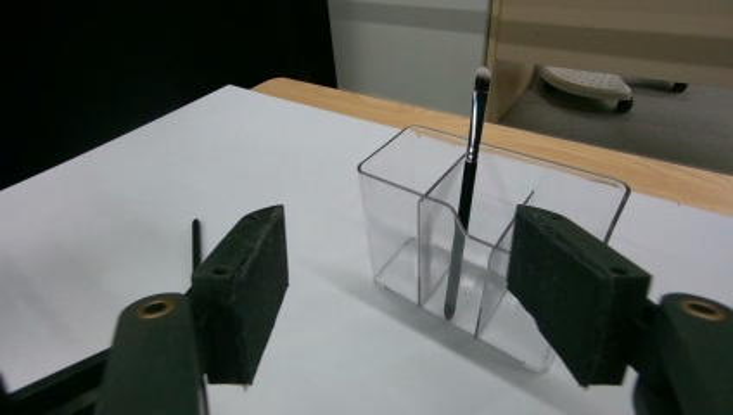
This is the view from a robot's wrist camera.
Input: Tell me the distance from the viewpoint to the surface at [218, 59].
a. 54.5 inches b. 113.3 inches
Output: a. 54.5 inches
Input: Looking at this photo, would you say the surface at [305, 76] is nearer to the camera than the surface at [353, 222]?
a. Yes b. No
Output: b. No
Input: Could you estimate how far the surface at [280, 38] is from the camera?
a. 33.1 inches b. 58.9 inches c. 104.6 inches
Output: b. 58.9 inches
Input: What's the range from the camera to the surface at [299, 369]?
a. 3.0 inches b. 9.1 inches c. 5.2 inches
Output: b. 9.1 inches
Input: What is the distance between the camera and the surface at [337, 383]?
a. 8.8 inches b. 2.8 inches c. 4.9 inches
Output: a. 8.8 inches
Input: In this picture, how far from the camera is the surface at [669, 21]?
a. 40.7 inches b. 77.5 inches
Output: a. 40.7 inches
